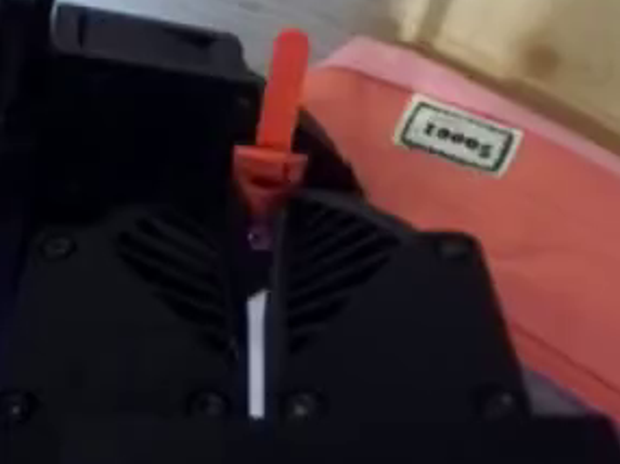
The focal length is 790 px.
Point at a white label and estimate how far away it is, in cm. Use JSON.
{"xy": [454, 133], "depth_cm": 25.7}
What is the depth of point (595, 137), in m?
0.282
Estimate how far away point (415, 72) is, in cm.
26.9
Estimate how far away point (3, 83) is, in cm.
17.5
